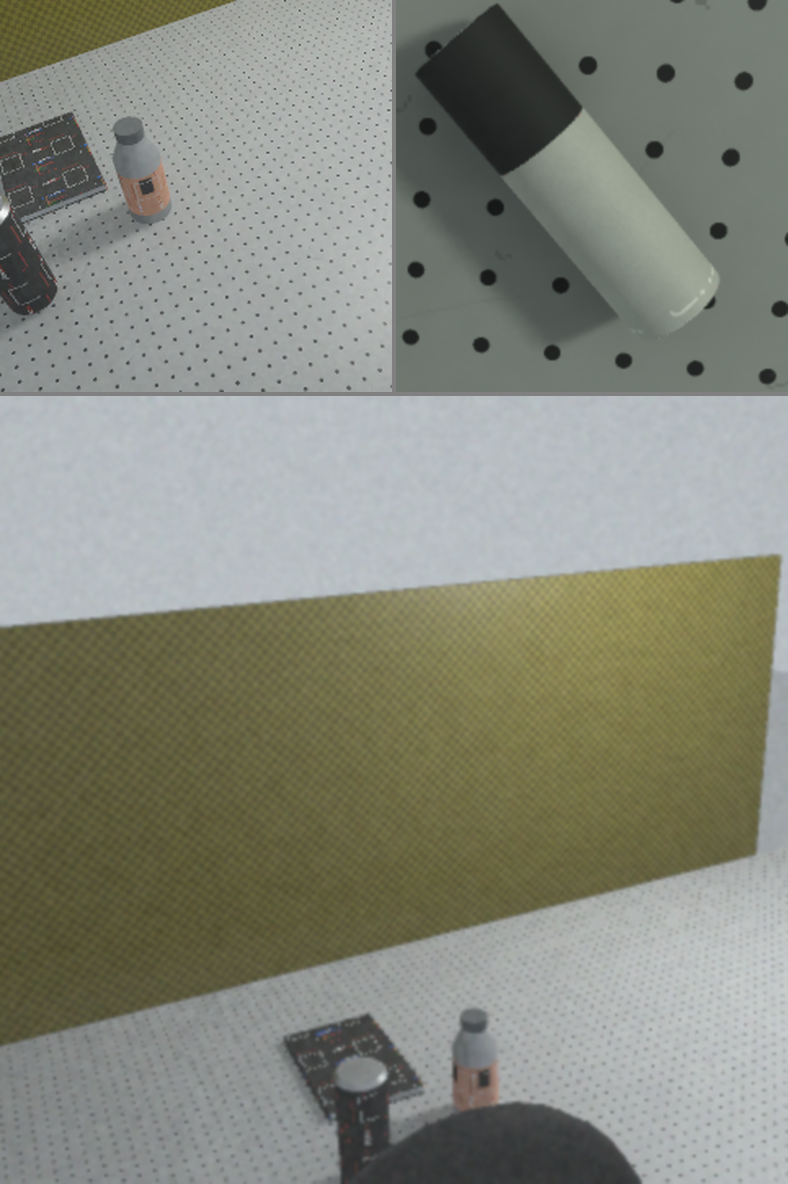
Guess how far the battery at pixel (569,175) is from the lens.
15.0 centimetres.
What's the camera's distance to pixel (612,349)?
18.1 centimetres.
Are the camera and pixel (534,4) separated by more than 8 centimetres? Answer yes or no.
Yes.
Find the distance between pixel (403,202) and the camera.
17.0 centimetres.
